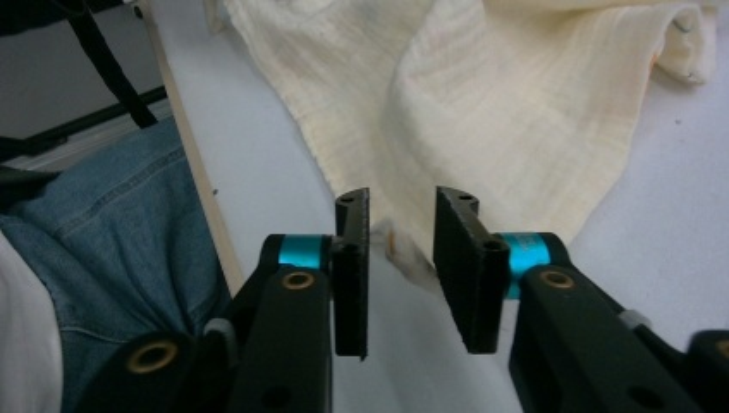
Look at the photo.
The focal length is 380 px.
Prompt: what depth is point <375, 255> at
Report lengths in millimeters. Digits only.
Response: 145

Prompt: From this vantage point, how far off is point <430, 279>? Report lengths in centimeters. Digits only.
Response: 13.7

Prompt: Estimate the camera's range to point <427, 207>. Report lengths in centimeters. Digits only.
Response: 14.8

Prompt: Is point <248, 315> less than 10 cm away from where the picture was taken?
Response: Yes

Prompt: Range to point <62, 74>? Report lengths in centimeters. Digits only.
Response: 155.0

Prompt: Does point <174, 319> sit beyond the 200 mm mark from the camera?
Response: Yes

